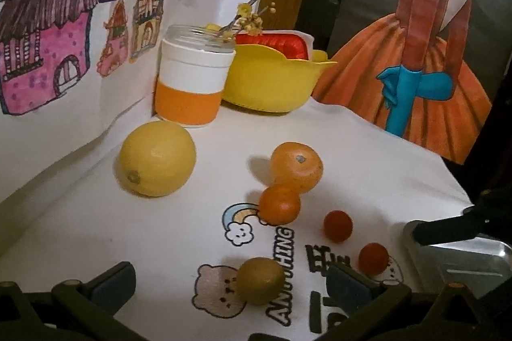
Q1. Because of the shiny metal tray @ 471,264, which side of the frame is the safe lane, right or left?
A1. Left.

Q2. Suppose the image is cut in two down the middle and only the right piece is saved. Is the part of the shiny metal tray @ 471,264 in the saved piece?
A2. Yes.

